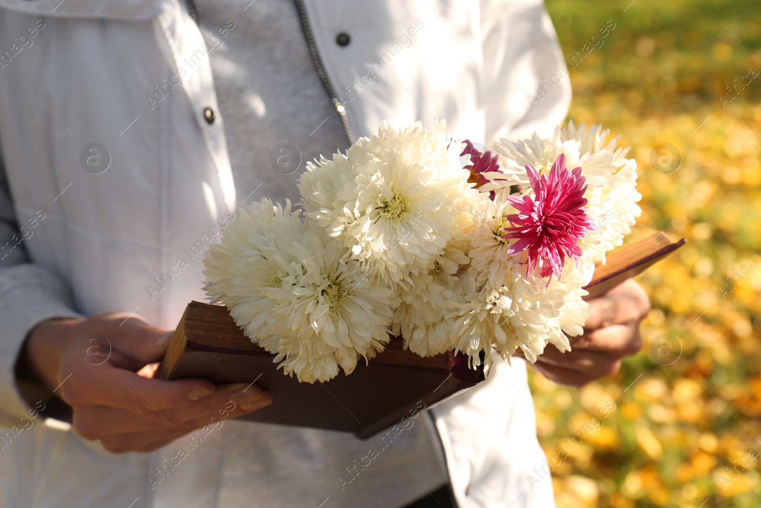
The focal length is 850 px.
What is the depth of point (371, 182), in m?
0.423
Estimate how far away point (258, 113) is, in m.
0.602
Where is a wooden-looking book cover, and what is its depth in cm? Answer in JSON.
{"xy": [370, 382], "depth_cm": 49.1}
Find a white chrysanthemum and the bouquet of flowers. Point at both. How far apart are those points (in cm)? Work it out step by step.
White chrysanthemum: pixel (297, 293), depth ≈ 42.3 cm
Bouquet of flowers: pixel (426, 249), depth ≈ 42.1 cm
Offset across the image ≈ 6.8 cm
Depth offset = 42.3 - 42.1 = 0.2 cm
Total distance = √(offset across the image² + depth offset²) = √(6.8² + 0.2²) = 6.8 cm
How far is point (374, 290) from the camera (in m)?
0.429
